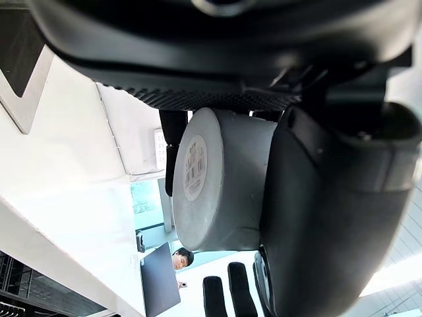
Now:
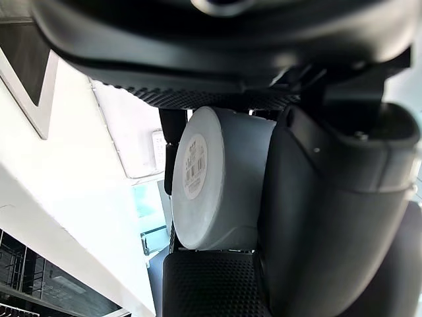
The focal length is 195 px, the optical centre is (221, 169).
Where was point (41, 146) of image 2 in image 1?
[21, 142]
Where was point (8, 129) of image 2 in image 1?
out of view
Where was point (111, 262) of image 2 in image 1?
[97, 266]
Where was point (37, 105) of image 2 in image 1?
[20, 96]
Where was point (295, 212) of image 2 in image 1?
on the gripper
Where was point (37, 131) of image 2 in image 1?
[16, 125]
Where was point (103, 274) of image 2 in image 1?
[86, 279]
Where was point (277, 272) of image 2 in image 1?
on the gripper
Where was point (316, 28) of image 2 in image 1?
on the gripper
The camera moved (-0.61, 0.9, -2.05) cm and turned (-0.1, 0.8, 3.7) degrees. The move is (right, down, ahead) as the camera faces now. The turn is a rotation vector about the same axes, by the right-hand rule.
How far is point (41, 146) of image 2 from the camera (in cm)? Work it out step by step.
In image 1: (21, 142)
Lens distortion: too large to triangulate
Estimated depth ≈ 18.8 cm
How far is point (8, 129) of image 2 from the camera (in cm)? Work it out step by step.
In image 1: out of view, so can't triangulate
Estimated depth ≈ 14.0 cm
